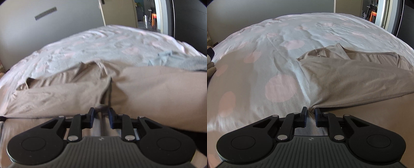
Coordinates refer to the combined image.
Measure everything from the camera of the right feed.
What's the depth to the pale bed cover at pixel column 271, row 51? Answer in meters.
Approximately 0.279 meters.
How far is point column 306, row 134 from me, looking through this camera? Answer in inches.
Approximately 5.3 inches.
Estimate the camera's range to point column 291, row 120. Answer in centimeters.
Approximately 8.8 centimeters.
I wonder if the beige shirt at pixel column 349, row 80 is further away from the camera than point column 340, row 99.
Yes.
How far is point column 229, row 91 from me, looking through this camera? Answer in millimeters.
Approximately 185 millimeters.
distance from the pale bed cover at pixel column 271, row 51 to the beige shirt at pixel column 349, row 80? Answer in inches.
Approximately 9.7 inches.
